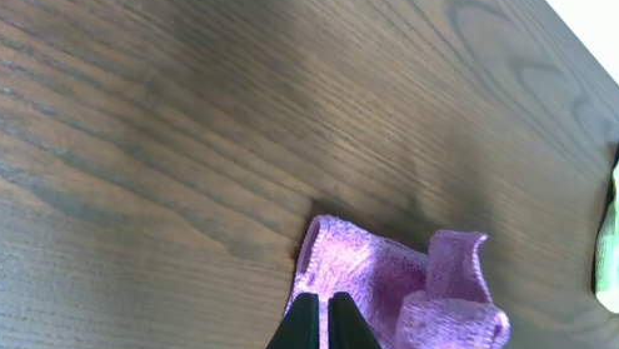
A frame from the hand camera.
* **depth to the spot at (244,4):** 236 mm
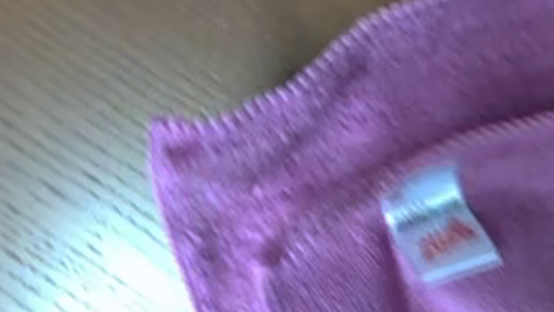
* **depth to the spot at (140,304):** 194 mm
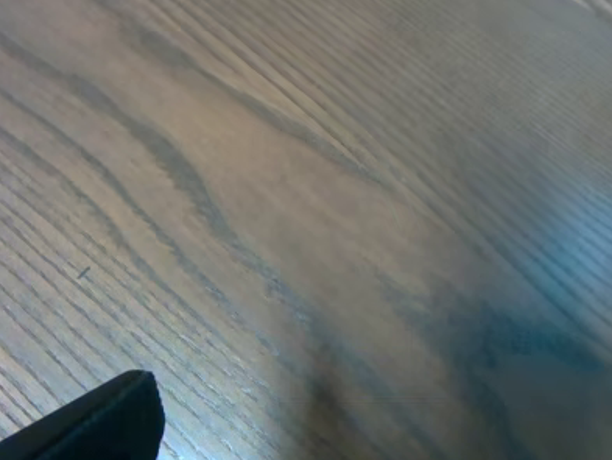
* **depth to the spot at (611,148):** 238 mm
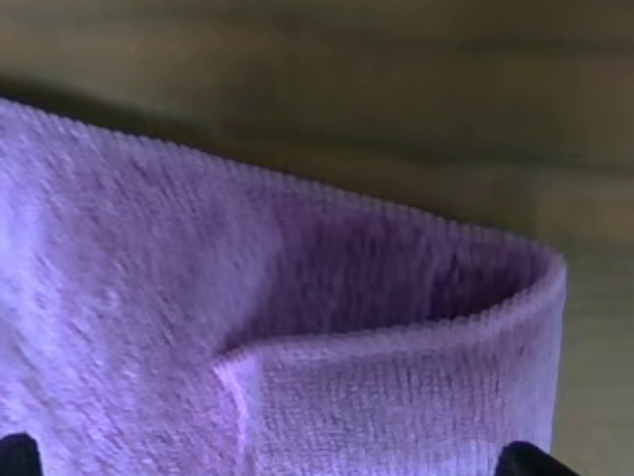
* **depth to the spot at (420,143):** 152 mm
